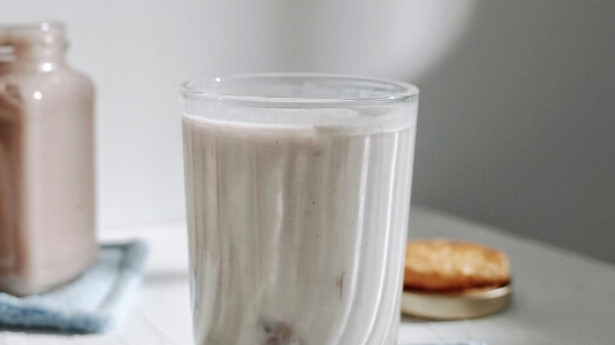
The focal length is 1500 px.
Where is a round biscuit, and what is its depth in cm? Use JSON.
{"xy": [454, 266], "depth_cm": 64.2}
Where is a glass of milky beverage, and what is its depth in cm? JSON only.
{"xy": [296, 232], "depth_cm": 48.2}
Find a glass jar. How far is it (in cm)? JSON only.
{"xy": [2, 161], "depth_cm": 62.9}
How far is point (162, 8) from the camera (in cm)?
81.2
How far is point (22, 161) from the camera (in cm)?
63.0
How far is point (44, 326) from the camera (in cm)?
61.2
